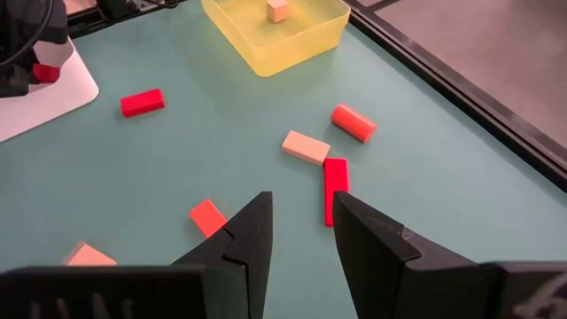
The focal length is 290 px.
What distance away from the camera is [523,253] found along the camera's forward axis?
33.4cm

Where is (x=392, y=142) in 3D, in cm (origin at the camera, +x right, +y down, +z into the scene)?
(16.0, -2.2, 41.6)

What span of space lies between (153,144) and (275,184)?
0.617 ft

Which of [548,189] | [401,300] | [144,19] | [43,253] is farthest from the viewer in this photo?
[144,19]

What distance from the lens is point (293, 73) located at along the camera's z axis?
1.605 ft

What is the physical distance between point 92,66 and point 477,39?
226.4 centimetres

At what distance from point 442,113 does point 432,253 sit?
44.5 centimetres

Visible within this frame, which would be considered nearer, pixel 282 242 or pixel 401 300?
pixel 401 300

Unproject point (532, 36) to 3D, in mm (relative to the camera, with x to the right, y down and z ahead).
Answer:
(1690, -810, 1925)

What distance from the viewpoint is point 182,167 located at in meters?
0.396

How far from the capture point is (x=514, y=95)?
1.662 m

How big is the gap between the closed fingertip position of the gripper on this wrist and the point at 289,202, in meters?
0.263

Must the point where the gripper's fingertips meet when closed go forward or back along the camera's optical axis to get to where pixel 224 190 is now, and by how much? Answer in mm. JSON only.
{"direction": "forward", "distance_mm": 269}

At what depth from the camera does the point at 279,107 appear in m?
0.451

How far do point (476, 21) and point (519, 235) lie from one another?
7.415ft

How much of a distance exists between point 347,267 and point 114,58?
566 mm

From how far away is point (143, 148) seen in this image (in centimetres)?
41.2

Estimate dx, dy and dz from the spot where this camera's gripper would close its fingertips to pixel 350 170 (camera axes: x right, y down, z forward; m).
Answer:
(0.083, 0.000, 0.284)

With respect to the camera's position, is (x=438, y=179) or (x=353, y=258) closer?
(x=353, y=258)

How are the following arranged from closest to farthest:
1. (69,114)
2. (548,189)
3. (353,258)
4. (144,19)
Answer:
1. (353,258)
2. (548,189)
3. (69,114)
4. (144,19)

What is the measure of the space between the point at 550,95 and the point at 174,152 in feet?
7.040

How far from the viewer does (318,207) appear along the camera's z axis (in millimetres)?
365

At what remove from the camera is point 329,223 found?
34.8cm

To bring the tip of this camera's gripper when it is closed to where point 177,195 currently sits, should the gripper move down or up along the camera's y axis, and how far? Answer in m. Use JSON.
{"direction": "down", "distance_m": 0.031}

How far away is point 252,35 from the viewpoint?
54.0 cm

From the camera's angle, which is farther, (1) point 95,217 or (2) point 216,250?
(1) point 95,217

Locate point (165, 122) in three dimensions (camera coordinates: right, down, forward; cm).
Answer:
(-17.6, -5.2, 43.5)
